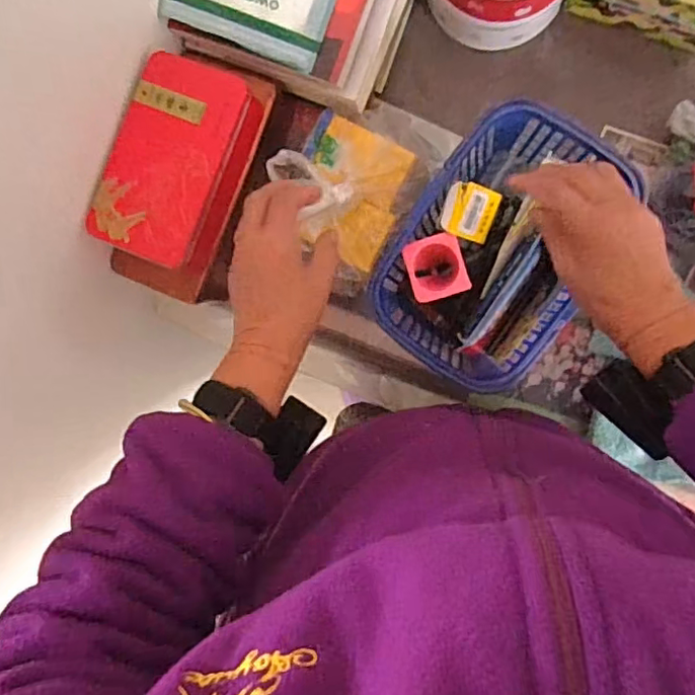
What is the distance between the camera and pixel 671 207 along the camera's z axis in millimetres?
551

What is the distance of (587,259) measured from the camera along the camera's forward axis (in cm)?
39.4

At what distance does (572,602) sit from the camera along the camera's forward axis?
0.608 feet

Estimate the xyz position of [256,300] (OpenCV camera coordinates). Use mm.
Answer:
(-62, -32, 405)

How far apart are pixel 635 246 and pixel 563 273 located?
0.05m

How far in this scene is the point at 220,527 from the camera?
34.3cm

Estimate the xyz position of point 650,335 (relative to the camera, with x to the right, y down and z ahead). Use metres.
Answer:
(0.194, -0.007, 0.379)

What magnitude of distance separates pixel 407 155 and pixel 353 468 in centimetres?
28.3

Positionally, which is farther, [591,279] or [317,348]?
[317,348]

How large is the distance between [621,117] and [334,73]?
0.975ft

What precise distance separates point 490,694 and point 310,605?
8.4 centimetres

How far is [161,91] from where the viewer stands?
498mm

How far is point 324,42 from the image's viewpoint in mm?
493

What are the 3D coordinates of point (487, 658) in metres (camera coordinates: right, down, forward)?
(0.042, 0.092, 0.176)

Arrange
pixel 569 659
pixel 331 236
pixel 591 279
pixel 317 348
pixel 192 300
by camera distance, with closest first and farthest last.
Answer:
pixel 569 659, pixel 591 279, pixel 331 236, pixel 192 300, pixel 317 348

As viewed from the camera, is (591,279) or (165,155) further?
(165,155)

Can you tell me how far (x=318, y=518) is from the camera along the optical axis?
1.226 feet

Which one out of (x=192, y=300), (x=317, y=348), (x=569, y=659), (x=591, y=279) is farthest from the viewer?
(x=317, y=348)

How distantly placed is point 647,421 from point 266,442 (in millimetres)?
253

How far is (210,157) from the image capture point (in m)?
0.49

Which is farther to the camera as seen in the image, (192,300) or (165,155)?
(192,300)

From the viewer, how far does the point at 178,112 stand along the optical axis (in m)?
0.49

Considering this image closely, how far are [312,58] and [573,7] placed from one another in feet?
0.85
